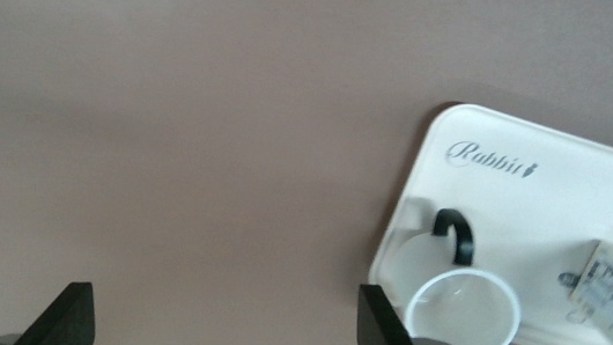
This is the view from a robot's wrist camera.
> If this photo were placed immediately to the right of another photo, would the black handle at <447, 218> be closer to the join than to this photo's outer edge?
no
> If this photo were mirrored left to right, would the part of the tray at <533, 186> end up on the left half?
yes
